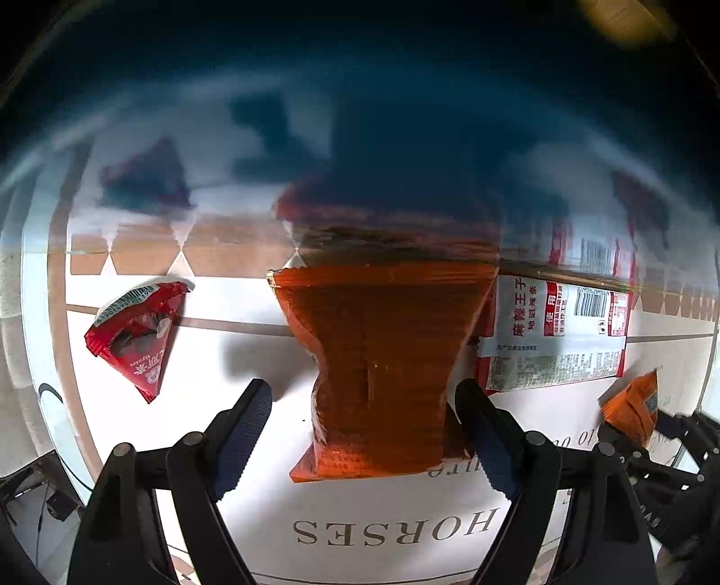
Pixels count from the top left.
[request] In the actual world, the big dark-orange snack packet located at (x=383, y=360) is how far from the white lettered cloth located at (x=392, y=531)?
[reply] 13.0 centimetres
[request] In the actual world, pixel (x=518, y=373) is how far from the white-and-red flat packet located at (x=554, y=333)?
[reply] 2.8 centimetres
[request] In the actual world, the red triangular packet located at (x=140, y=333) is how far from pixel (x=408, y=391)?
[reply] 11.8 centimetres
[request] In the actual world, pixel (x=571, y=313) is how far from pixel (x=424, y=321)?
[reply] 9.1 centimetres
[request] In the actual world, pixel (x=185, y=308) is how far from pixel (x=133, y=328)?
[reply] 2.9 centimetres
